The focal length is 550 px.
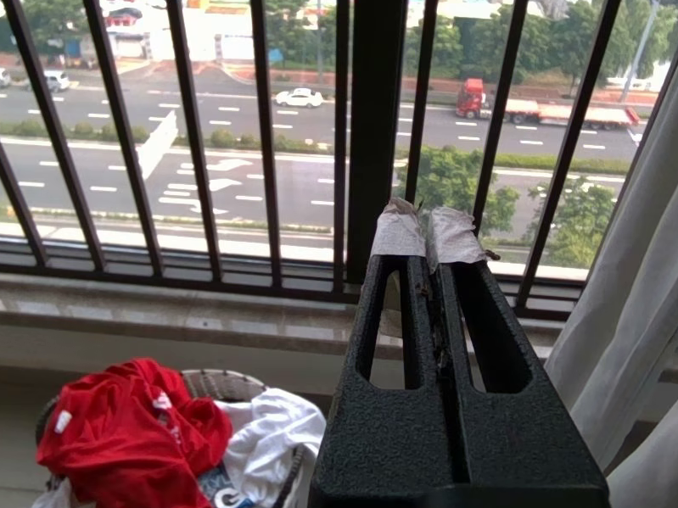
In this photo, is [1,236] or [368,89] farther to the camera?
[1,236]

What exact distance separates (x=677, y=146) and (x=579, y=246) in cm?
64.8

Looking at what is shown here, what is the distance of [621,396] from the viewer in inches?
20.02

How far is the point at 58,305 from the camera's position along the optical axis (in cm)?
119.0

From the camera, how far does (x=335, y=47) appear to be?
846mm

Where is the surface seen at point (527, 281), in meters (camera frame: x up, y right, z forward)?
(-0.055, 0.383, 1.095)

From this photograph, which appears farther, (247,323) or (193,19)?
(247,323)

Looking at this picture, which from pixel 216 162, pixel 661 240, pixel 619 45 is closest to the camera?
pixel 661 240

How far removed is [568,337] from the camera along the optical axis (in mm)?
663

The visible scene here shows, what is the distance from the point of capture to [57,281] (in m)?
1.23

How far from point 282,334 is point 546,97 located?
0.67 m

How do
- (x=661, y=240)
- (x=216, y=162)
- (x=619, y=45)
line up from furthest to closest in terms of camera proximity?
(x=216, y=162), (x=619, y=45), (x=661, y=240)

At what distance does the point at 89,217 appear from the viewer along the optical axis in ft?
3.69

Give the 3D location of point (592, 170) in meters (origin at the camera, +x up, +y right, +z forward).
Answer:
(0.152, 0.458, 0.958)

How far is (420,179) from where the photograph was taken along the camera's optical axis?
3.291 ft

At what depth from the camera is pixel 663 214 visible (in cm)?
49.8

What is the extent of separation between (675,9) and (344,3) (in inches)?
19.18

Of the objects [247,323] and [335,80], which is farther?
[247,323]

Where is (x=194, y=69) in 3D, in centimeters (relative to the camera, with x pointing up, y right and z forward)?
(30.2, -23.5, 90.6)

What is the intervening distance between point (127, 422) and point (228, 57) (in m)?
0.59

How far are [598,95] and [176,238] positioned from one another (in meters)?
0.86

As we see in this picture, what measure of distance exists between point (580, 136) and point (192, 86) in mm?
662

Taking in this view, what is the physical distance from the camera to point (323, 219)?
44.05 inches
